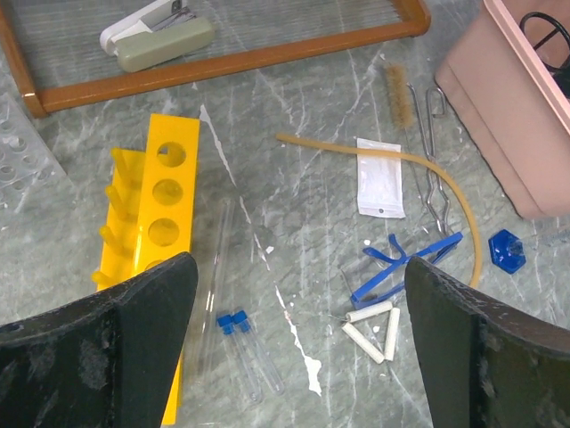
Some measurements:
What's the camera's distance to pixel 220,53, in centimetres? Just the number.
45.5
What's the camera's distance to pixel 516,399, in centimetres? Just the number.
6.3
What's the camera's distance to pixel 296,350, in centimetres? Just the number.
37.9
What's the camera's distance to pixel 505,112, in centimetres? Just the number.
43.7
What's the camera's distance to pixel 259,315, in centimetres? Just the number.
38.1
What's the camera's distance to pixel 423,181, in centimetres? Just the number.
47.5
